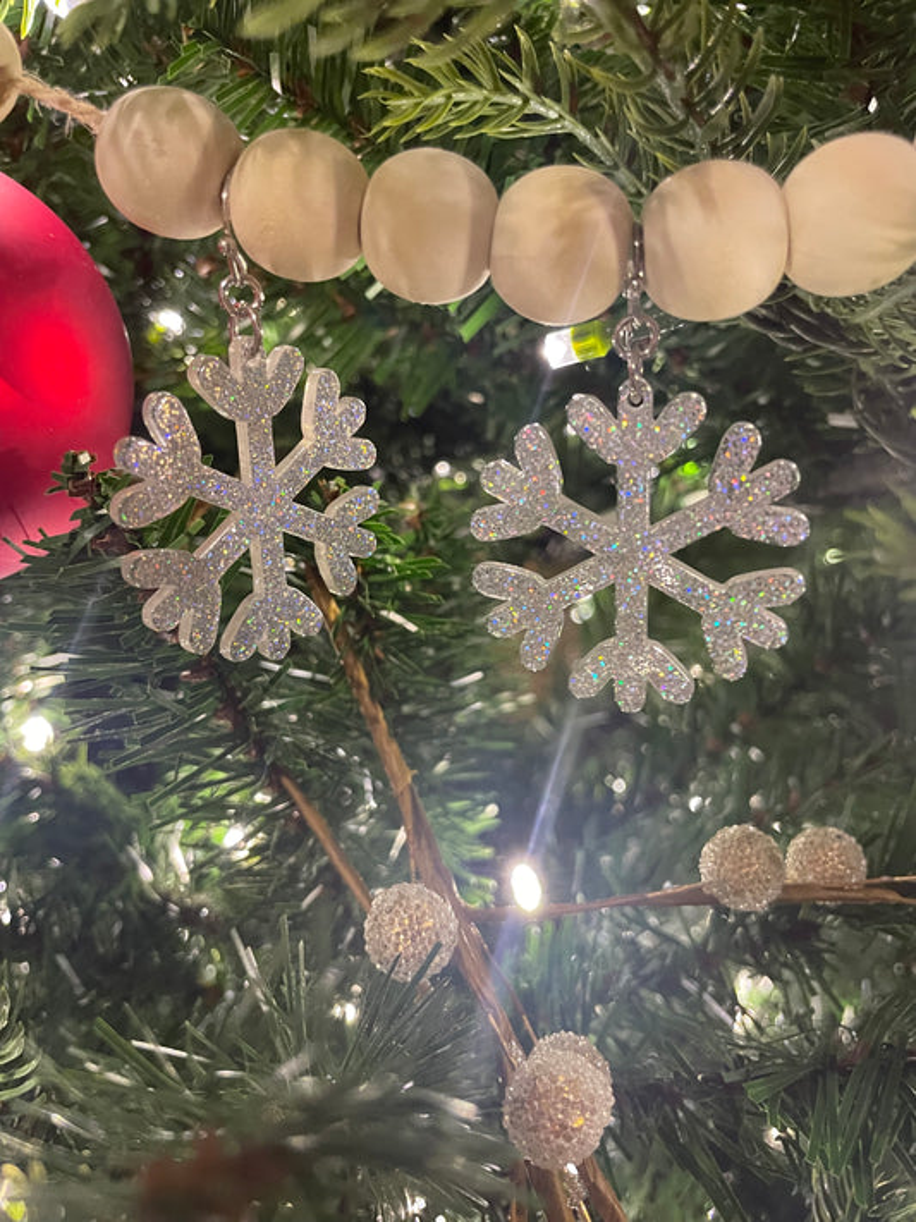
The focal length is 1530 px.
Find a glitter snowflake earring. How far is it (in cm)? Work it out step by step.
Pixel: (640, 537)
Endpoints: (636, 234), (640, 708)
Size in pixels = sqrt((640 - 636)^2 + (708 - 234)^2) = 474 px
Physical size: about 6.0 cm
Distance from the camera = focal length * physical size / size in pixels = 1530 * 6.0 / 474 = 19.4 cm
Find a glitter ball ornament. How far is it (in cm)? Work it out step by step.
Pixel: (559, 1102)
Endpoints: (543, 1166), (576, 1035)
Size in pixels = sqrt((576 - 543)^2 + (1166 - 1035)^2) = 135 px
Physical size: about 1.5 cm
Distance from the camera = focal length * physical size / size in pixels = 1530 * 1.5 / 135 = 17.0 cm
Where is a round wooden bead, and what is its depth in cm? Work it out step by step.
Pixel: (561, 244)
Endpoints: (542, 322), (580, 165)
Size in pixels = sqrt((580 - 542)^2 + (322 - 165)^2) = 162 px
Physical size: about 1.8 cm
Distance from the camera = focal length * physical size / size in pixels = 1530 * 1.8 / 162 = 17.0 cm
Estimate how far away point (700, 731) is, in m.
0.262
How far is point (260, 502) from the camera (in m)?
0.193
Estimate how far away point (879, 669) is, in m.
0.259
